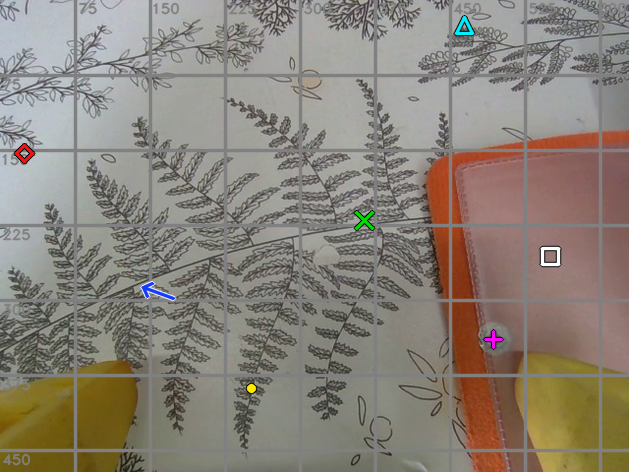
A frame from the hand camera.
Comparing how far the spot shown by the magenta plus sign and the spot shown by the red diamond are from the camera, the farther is the spot shown by the red diamond.
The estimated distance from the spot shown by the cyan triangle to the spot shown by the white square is eight centimetres.
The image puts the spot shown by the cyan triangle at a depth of thirteen centimetres.
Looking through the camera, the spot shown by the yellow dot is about ten centimetres away.
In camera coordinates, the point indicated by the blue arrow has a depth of eleven centimetres.
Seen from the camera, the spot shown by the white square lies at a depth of eleven centimetres.
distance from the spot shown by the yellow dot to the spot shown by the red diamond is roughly ten centimetres
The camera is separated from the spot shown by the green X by eleven centimetres.
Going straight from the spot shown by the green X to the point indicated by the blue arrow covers seven centimetres.
